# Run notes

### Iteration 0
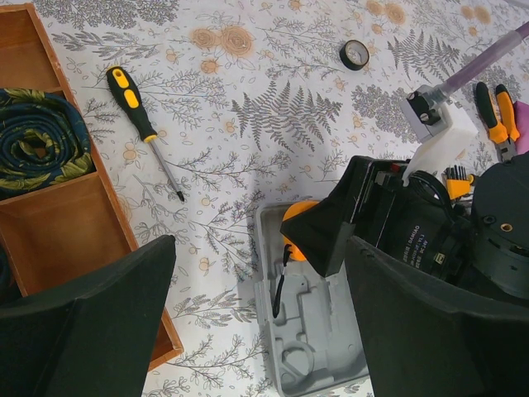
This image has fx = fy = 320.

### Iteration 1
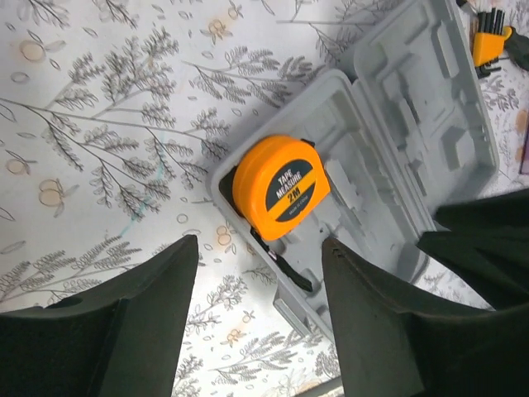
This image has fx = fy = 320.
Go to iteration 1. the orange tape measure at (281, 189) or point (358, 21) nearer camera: orange tape measure at (281, 189)

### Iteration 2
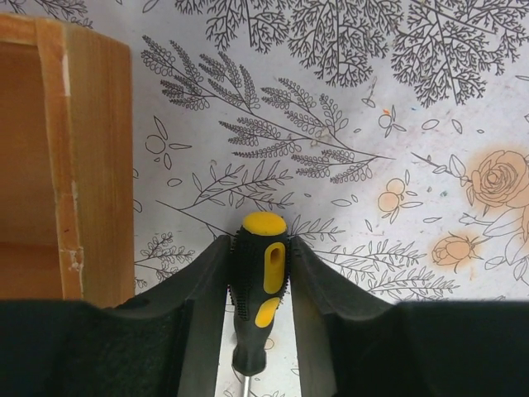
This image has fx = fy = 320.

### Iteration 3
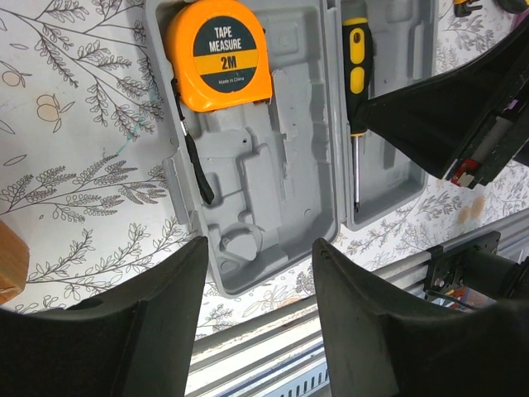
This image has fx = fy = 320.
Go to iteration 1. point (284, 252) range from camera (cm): 22
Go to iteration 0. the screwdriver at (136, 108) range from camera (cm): 33
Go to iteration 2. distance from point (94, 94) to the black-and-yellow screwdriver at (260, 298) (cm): 9
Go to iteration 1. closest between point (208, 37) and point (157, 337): point (157, 337)
